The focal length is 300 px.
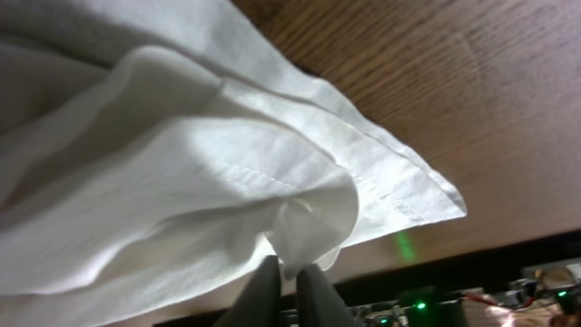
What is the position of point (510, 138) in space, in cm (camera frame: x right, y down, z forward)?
(6.9, -0.7, 9.1)

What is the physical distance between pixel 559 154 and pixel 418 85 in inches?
3.16

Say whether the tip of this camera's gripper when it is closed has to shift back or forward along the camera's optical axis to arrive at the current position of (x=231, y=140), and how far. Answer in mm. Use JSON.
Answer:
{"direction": "back", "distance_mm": 29}

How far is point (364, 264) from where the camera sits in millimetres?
264

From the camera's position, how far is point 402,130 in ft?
0.263

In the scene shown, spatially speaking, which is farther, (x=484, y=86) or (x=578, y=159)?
(x=578, y=159)

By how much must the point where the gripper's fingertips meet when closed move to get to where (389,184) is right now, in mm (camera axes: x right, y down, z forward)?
(35, -27, 5)

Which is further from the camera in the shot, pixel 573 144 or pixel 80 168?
pixel 573 144

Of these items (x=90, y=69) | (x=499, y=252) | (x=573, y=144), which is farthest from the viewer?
(x=499, y=252)

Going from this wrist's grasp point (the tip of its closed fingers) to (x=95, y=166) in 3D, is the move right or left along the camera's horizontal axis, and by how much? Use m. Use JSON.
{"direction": "left", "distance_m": 0.043}

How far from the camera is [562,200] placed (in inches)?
6.14

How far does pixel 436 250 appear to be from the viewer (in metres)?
0.241

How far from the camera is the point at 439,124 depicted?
8.0 centimetres

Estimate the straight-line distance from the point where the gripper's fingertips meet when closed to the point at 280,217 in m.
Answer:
0.017

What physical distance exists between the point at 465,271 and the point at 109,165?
328 mm

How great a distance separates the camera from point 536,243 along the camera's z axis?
25.3cm

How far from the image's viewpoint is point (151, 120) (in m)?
0.060

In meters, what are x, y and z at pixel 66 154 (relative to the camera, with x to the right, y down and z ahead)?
(-0.048, -0.002, 0.064)

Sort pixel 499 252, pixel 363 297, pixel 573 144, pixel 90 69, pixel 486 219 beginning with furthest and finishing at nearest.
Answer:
pixel 363 297
pixel 499 252
pixel 486 219
pixel 573 144
pixel 90 69

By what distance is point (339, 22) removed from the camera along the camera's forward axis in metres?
0.049

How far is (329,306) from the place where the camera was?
6.1 centimetres

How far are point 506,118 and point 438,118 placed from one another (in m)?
0.021

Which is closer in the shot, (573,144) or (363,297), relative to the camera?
(573,144)

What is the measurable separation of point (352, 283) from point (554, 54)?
0.339 meters

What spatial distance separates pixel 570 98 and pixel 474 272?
0.868 feet

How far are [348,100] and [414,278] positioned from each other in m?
0.313

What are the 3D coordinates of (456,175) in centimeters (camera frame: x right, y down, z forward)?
(6.4, 0.5, 11.1)
